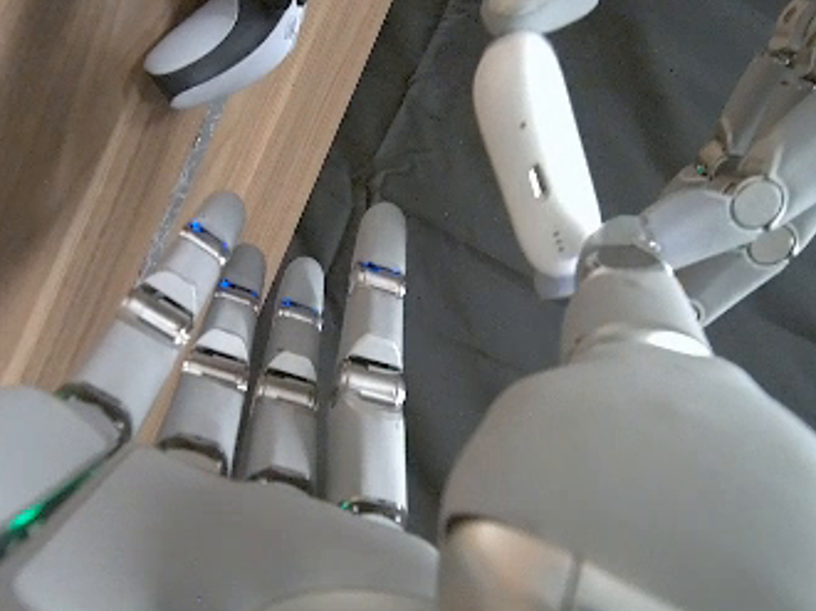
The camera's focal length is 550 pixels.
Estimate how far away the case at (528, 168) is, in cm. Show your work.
Physical size ≈ 2.2 cm
Edges: (494, 178), (585, 153)
Size in the image = √((585 − 494)² + (178 − 153)²) = 94 px
Distance from the camera = focal length × physical size ÷ size in the image = 550 × 2.2 ÷ 94 = 12.9 cm
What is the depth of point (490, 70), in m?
0.136
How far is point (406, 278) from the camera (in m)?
0.599
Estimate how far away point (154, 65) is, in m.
0.251
